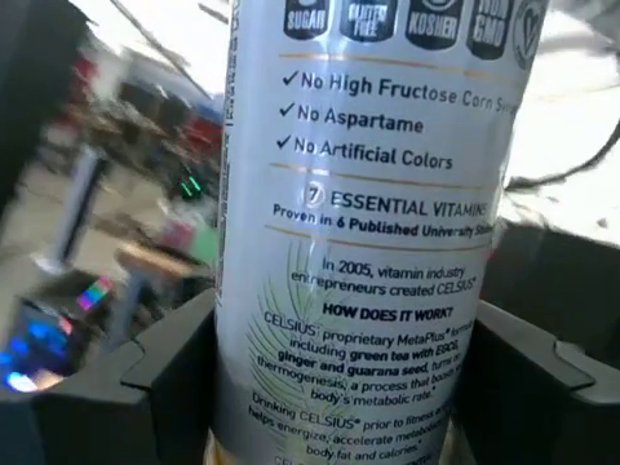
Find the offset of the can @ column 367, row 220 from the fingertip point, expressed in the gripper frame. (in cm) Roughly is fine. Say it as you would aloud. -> Right: zero centimetres / up: four centimetres / back: four centimetres
